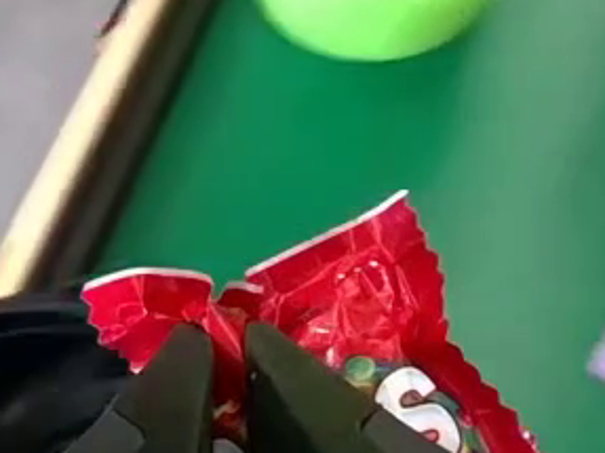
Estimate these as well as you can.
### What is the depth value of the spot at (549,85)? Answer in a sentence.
Seen from the camera, the spot at (549,85) lies at a depth of 313 mm.

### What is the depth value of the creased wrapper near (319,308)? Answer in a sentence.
Seen from the camera, the creased wrapper near (319,308) lies at a depth of 112 mm.

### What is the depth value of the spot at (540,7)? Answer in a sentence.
Seen from the camera, the spot at (540,7) lies at a depth of 328 mm.

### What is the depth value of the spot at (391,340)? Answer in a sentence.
Seen from the camera, the spot at (391,340) lies at a depth of 113 mm.

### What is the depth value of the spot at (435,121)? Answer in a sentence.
Seen from the camera, the spot at (435,121) lies at a depth of 305 mm.

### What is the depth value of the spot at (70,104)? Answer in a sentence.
Seen from the camera, the spot at (70,104) lies at a depth of 1302 mm.

